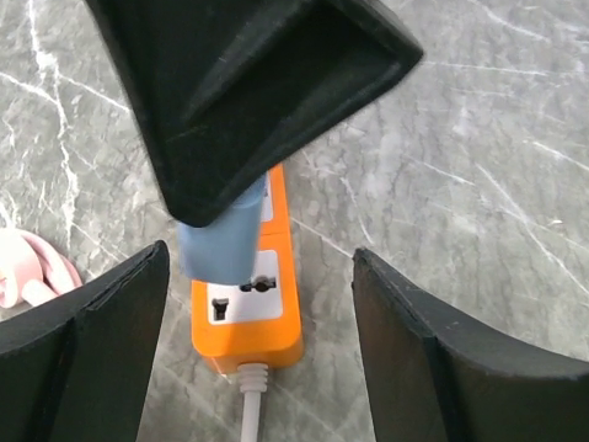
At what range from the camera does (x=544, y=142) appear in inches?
11.55

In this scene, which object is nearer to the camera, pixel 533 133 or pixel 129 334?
pixel 129 334

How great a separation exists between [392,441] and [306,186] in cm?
19.6

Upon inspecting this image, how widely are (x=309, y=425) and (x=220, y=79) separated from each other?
176mm

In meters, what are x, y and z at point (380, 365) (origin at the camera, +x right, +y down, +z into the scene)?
(0.020, 0.033, 0.113)

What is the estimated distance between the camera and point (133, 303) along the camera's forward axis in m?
0.114

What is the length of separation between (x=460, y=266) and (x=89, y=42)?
307 mm

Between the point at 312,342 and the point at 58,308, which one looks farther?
the point at 312,342

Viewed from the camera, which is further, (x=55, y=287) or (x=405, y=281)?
(x=55, y=287)

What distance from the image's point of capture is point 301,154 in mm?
296

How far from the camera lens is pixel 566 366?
7.0 centimetres

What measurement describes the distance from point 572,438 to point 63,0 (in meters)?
0.447

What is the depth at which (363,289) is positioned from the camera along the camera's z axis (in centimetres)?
13.4

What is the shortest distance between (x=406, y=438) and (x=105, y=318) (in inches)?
2.45

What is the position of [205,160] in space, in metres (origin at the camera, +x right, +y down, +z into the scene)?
(-0.022, -0.015, 0.117)

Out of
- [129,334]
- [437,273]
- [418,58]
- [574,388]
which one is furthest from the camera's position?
[437,273]

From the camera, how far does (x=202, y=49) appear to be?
96 mm

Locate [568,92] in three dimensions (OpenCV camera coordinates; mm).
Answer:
(177, -83, 311)

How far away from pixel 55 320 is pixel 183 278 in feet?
0.573

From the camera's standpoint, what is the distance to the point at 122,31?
8.9 cm

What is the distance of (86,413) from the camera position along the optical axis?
0.089 metres

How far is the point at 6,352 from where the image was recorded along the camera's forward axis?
0.226 feet

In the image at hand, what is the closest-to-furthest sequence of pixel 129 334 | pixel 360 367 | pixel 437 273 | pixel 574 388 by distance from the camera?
pixel 574 388, pixel 129 334, pixel 360 367, pixel 437 273
